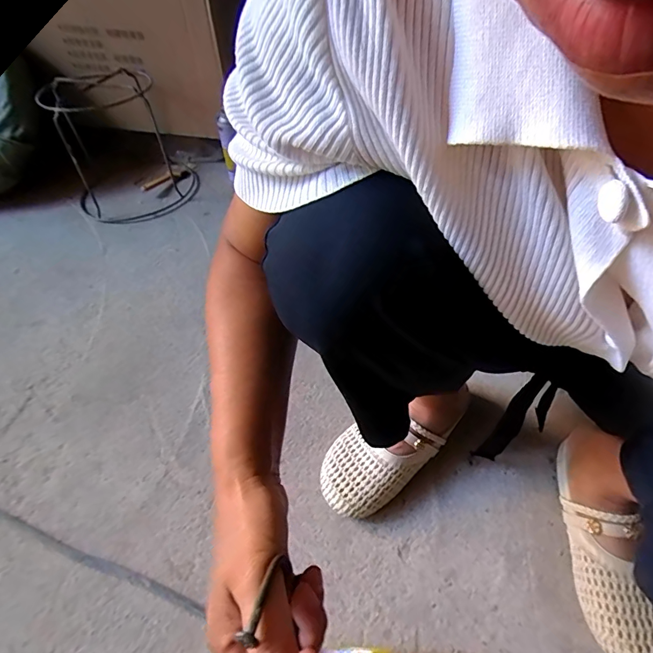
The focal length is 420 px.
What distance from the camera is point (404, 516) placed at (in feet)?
1.761

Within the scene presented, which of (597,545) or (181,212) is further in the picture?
(181,212)

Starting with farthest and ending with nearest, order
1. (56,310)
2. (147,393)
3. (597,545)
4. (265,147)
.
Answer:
1. (56,310)
2. (147,393)
3. (597,545)
4. (265,147)

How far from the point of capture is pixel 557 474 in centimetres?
55.1

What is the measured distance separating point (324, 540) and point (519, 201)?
473 millimetres

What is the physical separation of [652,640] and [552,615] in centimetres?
8.7

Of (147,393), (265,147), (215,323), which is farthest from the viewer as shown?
(147,393)

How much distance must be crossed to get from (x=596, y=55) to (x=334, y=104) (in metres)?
0.139

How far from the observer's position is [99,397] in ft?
2.167

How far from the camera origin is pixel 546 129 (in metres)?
0.148

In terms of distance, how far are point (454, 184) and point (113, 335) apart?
0.707 m

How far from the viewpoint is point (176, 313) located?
0.772 meters

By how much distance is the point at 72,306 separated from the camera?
2.605 feet

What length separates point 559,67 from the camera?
14.0cm

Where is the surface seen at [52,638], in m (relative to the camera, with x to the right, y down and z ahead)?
(-0.292, 0.333, 0.453)

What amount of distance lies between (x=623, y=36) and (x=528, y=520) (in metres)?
0.587

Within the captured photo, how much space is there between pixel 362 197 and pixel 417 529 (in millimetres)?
459

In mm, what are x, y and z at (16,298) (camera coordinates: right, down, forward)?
(-565, -51, 774)

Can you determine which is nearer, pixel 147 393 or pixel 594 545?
pixel 594 545

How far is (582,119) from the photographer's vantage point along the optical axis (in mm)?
142

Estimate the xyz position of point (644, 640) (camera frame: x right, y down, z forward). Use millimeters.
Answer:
(311, 307, 415)

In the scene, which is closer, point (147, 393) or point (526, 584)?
point (526, 584)

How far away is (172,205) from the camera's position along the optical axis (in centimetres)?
100.4
